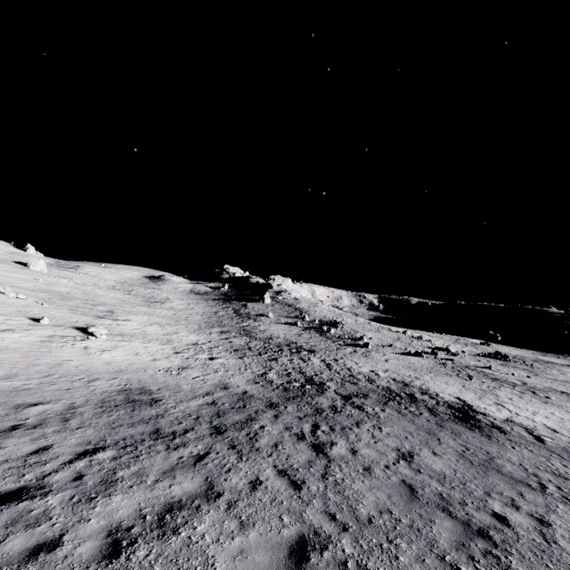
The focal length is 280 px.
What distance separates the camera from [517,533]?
6.19 metres

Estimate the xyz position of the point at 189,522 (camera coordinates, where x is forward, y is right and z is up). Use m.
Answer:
(5.49, -1.85, -4.57)

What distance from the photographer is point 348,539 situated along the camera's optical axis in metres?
5.48

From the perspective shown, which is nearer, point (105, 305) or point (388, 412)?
point (388, 412)

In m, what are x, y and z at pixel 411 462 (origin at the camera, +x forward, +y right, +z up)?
(9.36, 4.17, -5.83)

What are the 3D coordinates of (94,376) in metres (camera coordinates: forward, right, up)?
(15.18, -10.13, -4.86)

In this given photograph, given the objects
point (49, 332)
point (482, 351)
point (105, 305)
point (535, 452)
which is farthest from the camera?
point (482, 351)

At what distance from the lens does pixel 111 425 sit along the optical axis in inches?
389

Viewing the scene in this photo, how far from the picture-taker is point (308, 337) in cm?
4834

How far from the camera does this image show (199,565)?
14.8ft

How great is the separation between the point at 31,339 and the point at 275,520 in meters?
20.0

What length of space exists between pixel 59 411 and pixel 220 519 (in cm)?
843

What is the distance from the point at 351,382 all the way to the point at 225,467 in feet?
53.8

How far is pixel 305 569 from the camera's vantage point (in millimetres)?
4652

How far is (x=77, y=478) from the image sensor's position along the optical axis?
6551mm

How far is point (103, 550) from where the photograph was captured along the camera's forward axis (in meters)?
4.61

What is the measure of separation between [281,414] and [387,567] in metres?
8.76

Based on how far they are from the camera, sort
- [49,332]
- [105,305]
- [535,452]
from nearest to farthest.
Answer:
[535,452] → [49,332] → [105,305]

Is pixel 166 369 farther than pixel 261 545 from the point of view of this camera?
Yes

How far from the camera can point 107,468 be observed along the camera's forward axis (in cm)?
711

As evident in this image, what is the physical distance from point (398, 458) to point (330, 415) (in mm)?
4541

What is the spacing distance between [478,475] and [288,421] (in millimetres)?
6864

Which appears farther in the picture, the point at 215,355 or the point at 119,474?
the point at 215,355
